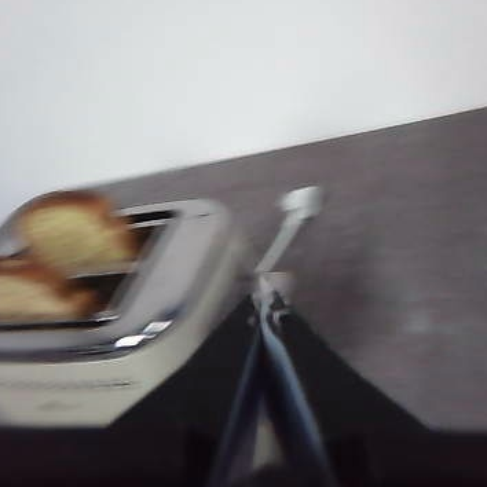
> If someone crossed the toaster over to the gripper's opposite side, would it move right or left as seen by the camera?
right
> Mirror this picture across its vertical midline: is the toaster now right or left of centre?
right
